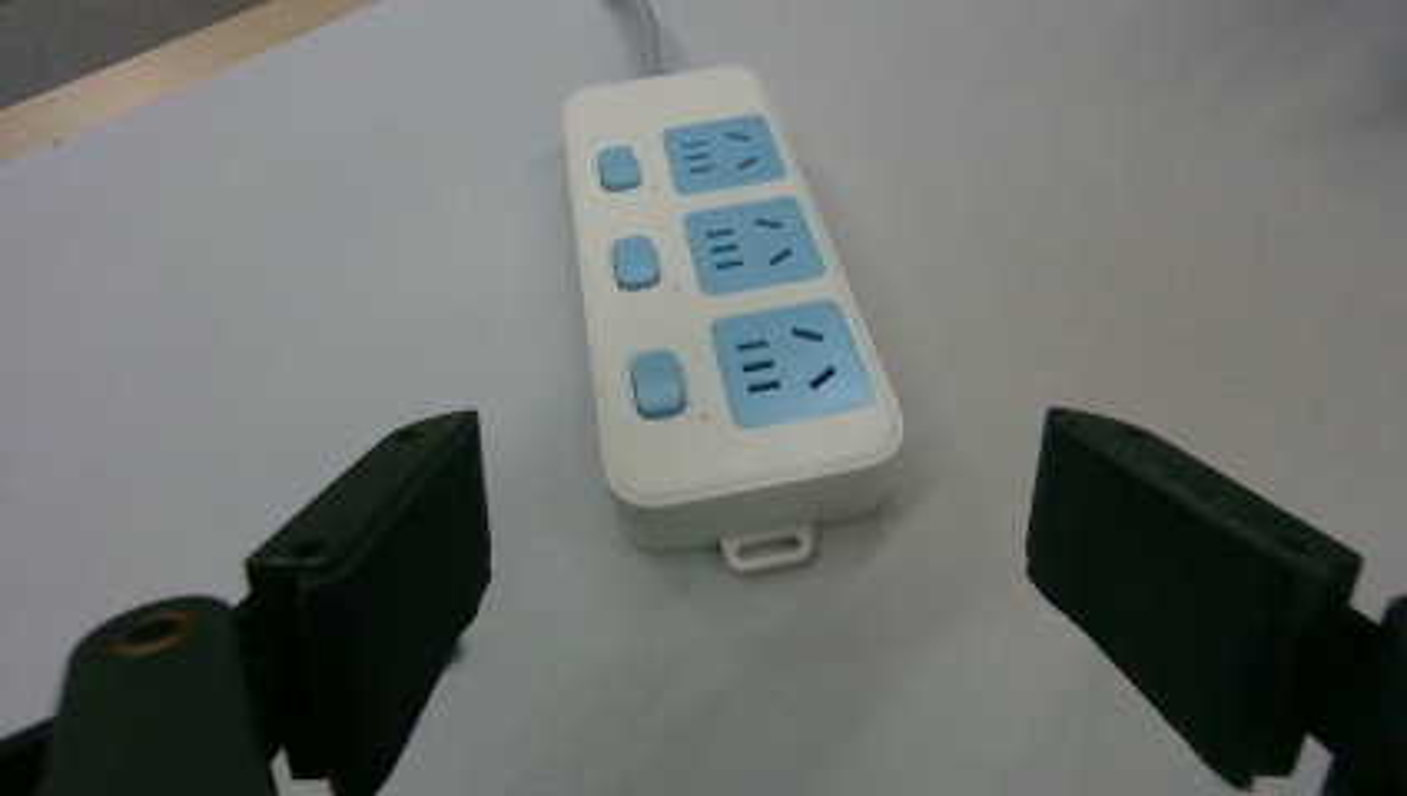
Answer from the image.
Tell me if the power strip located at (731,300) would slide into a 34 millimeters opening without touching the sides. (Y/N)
N
